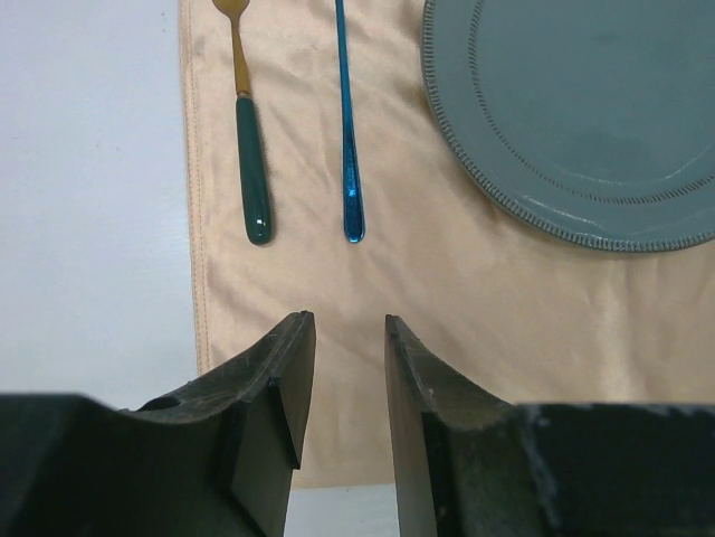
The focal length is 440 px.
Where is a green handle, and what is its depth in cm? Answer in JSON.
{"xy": [254, 184], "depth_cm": 23.6}
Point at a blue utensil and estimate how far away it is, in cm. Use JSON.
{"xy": [353, 213], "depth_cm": 24.2}
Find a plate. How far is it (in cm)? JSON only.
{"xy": [574, 105], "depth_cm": 23.9}
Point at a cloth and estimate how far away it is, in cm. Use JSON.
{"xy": [542, 318], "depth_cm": 24.1}
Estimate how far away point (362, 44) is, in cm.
24.6
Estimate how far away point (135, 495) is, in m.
0.04
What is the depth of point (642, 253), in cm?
24.2
